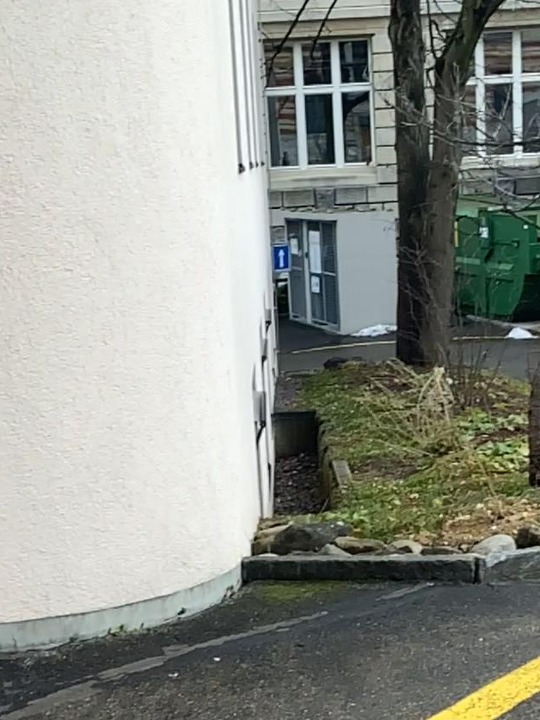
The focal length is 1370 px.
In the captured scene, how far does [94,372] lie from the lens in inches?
183

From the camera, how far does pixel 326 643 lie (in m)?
4.51

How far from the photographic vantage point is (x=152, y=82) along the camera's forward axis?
480 cm

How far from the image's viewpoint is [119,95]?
4674 mm

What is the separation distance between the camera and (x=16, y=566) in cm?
454

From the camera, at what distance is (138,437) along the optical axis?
4.81 m

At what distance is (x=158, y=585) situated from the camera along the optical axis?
16.1 ft
